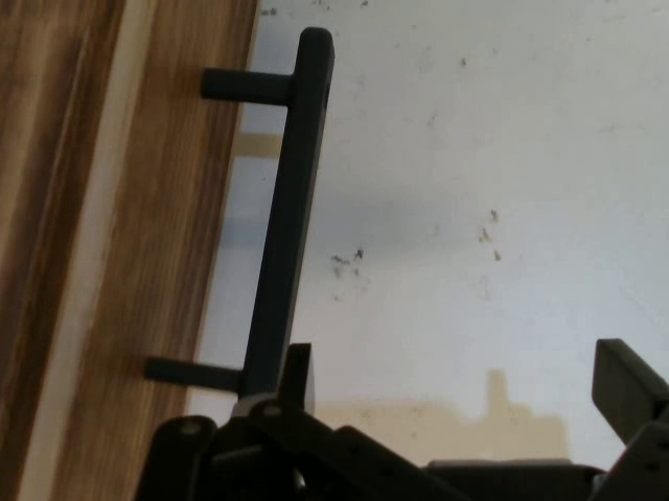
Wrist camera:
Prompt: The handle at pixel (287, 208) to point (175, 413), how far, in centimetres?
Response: The distance is about 11.7 cm.

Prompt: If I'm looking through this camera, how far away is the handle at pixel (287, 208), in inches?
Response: I'd estimate 10.3 in.

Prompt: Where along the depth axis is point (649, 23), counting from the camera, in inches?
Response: Looks like 12.8 in.

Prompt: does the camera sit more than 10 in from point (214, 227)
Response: yes

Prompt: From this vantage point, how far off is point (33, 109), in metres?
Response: Looks like 0.206 m.

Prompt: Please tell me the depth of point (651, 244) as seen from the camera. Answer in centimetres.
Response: It's about 30.3 cm away.

